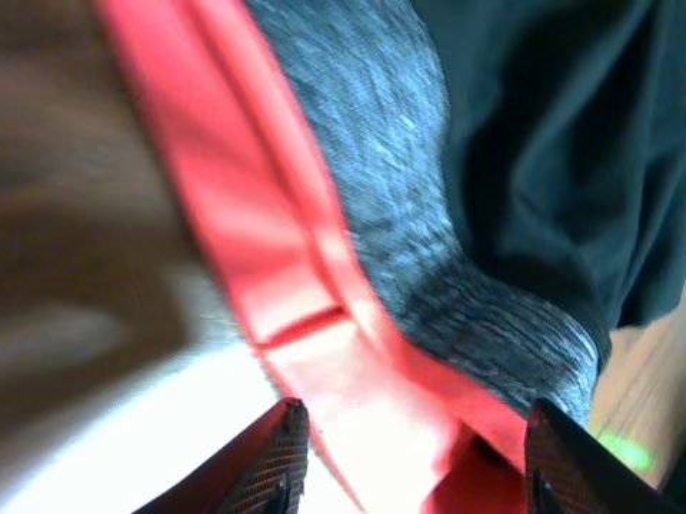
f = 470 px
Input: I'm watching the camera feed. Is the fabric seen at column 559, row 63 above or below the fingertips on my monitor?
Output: Above.
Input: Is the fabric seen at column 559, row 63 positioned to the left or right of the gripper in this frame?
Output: Right.
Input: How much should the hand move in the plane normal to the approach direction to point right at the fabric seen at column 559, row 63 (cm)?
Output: Right 5.4 centimeters, then up 6.2 centimeters.
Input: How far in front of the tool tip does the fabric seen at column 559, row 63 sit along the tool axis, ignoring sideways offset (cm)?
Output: 10.7 centimeters.
